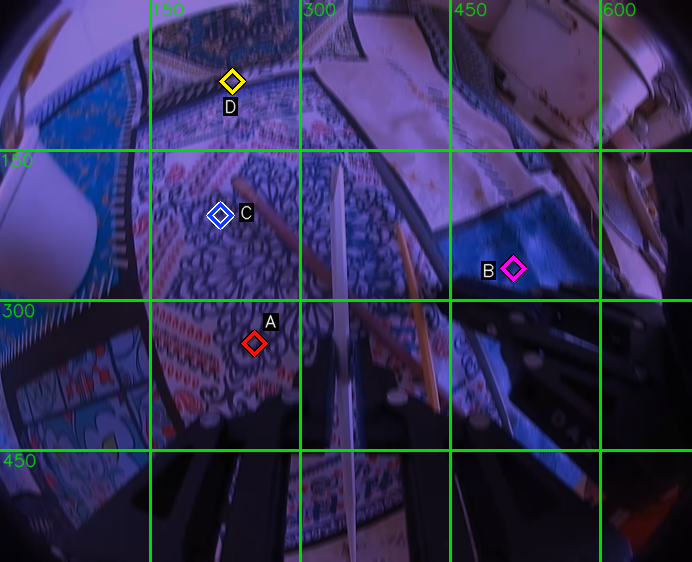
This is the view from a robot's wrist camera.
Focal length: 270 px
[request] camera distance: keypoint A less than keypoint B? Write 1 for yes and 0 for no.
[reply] 1
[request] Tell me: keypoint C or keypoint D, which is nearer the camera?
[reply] Looks like keypoint C.
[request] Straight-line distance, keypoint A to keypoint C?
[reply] roughly 7.4 centimeters
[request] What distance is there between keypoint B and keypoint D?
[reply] About 27.9 centimeters apart.
